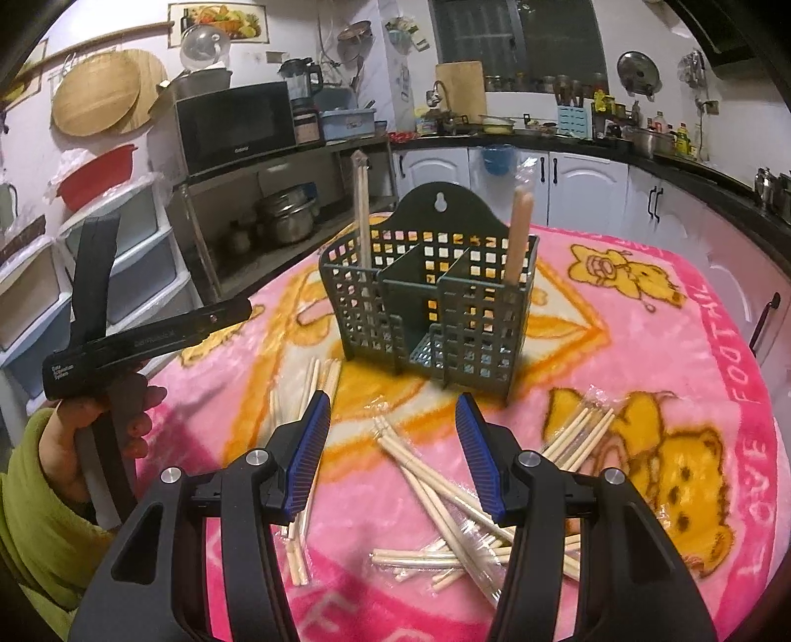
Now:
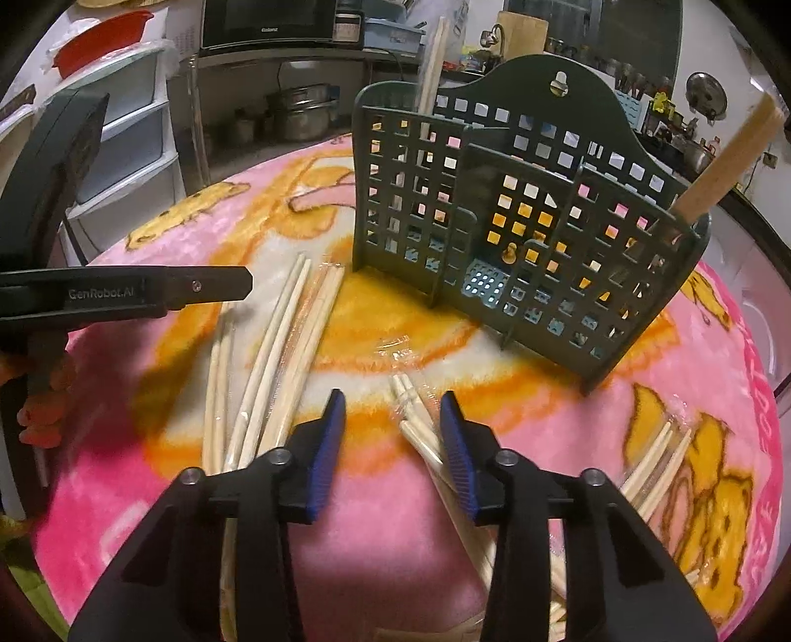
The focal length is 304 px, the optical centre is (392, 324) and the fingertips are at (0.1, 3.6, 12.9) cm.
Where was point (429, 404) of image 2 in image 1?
[397, 429]
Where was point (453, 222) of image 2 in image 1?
[391, 323]
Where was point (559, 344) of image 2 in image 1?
[476, 378]
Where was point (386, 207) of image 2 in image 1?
[354, 320]
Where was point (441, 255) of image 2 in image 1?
[391, 343]
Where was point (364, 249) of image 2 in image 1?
[350, 346]
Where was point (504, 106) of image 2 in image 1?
[412, 229]
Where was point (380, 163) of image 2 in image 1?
[343, 296]
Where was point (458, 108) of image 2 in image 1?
[386, 237]
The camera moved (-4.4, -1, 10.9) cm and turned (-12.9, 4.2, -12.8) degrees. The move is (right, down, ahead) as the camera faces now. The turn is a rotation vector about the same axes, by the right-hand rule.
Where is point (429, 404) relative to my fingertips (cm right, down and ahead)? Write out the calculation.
Same point in image 1: (397, 429)
Lens distortion: small
Without the rotation = (397, 429) rotated by (12.9, -4.2, 12.8) degrees = (360, 354)
Disparity in x = 360 - 429 = -69 px
Pixels from centre = 360 - 392 = -32 px
Depth = (focal length * move right - pixels from centre * move ahead) / disparity = (304 * (-4.4) - (-32) * 10.9) / (-69) = (-1337.6 - (-348.8)) / (-69) = -988.8 / (-69) = 14.3 cm
Right of the camera = (x - centre x) * depth / focal length = (429 - 392) * 14.3 / 304 = 1.7 cm
Down from the camera = (y - centre y) * depth / focal length = (404 - 324) * 14.3 / 304 = 3.8 cm
From the fingertips = (right, down, depth) - fingertips = (1.7, 3.8, 14.3) - (0.1, 3.6, 12.9) = (1.6, 0.2, 1.4) cm
Between the fingers? maybe
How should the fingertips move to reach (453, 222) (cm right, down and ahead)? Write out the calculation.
Same point in image 1: (391, 323)
Lens distortion: small
Without the rotation = (391, 323) rotated by (12.9, -4.2, 12.8) degrees = (376, 251)
Disparity in x = 376 - 453 = -77 px
Pixels from centre = 376 - 392 = -16 px
Depth = (focal length * move right - pixels from centre * move ahead) / disparity = (304 * (-4.4) - (-16) * 10.9) / (-77) = (-1337.6 - (-174.4)) / (-77) = -1163.2 / (-77) = 15.1 cm
Right of the camera ≈ 3.2 cm
Down from the camera ≈ -5.4 cm
From the fingertips = (right, down, depth) - fingertips = (3.2, -5.4, 15.1) - (0.1, 3.6, 12.9) = (3.1, -9.0, 2.2) cm
Between the fingers? no
